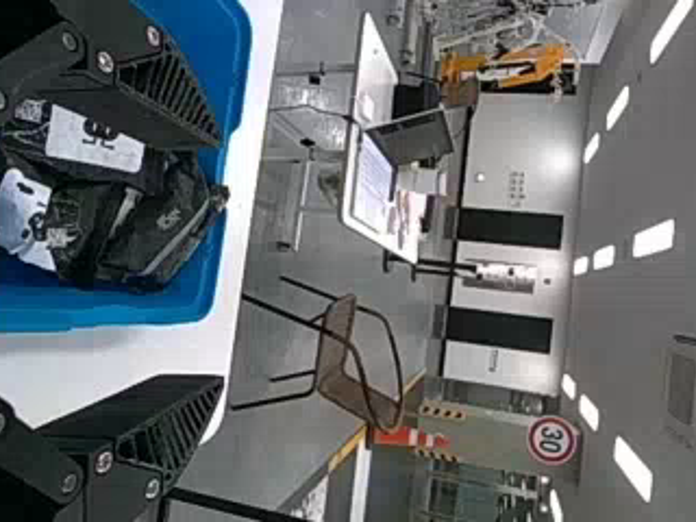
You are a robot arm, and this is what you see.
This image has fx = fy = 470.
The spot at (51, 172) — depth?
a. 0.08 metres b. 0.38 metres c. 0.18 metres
b. 0.38 metres
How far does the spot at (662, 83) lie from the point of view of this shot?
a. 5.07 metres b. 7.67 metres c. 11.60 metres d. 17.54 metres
a. 5.07 metres
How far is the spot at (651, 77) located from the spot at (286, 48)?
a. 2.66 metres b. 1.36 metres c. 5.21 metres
c. 5.21 metres
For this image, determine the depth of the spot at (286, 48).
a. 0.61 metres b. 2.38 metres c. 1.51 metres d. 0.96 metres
b. 2.38 metres
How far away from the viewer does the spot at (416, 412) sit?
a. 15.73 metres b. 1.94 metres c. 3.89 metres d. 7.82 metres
d. 7.82 metres
